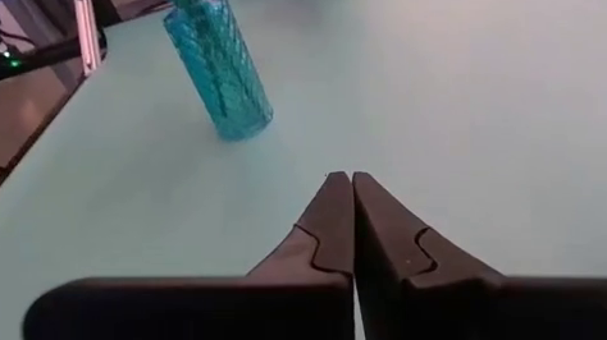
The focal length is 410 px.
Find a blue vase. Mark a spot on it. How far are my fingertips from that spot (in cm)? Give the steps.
Where the fingertips would meet: at (352, 192), depth ≈ 10.9 cm
Blue vase: at (199, 22), depth ≈ 30.9 cm
Forward = object depth - fingertip depth = 30.9 - 10.9 = 20.0 cm
Right of the fingertips ≈ -9.5 cm
Down from the fingertips ≈ -9.3 cm
Straight-line distance = sqrt(forward^2 + right^2 + down^2) = sqrt(20.0^2 + (-9.5)^2 + (-9.3)^2) = 24.0 cm
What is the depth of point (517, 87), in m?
0.308
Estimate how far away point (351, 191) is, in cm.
9.1
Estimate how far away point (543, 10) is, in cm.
38.4
